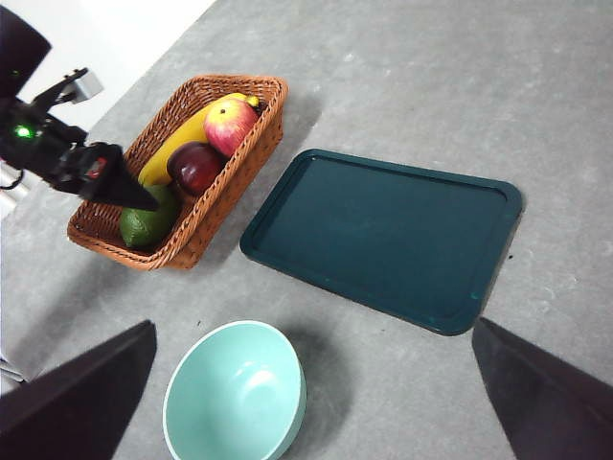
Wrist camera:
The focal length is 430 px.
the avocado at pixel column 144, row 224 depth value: 0.497 metres.
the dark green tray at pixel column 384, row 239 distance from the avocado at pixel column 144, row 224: 0.274 metres.
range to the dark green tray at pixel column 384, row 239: 0.433 metres.
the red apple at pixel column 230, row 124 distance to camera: 0.522 metres.
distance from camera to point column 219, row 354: 0.384 metres.
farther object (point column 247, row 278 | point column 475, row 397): Point column 247, row 278.
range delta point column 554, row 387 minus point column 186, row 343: -0.365 metres.
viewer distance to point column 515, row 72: 0.504 metres.
